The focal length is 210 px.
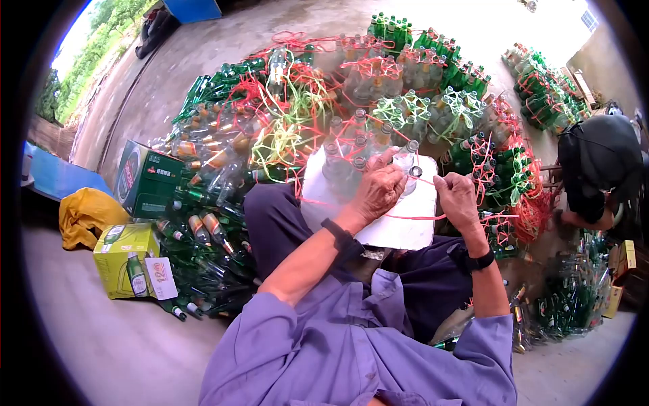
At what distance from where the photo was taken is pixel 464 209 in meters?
0.31

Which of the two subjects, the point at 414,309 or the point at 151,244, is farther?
the point at 151,244

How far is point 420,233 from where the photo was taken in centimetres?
64.8

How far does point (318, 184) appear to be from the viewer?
2.225 ft

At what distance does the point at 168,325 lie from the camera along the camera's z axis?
0.48m

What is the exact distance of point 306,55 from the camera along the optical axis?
100.1 centimetres

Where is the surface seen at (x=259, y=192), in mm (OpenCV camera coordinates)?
(-164, -22, 415)

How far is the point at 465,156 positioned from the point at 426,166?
0.792 feet

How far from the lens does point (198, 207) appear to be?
0.78 meters

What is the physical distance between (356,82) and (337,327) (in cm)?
89.9

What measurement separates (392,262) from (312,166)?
469 millimetres

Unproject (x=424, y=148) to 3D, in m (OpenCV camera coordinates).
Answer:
(0.422, -0.273, 0.945)

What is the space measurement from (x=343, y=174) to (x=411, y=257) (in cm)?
38.1

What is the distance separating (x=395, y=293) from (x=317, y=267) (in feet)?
0.73

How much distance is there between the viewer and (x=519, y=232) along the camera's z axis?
2.620 feet

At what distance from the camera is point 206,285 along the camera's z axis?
0.71 m

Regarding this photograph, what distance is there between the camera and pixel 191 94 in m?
1.02

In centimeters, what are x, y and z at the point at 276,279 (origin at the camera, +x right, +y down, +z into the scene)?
(-10.6, 12.8, 32.6)

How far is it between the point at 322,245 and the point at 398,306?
256mm
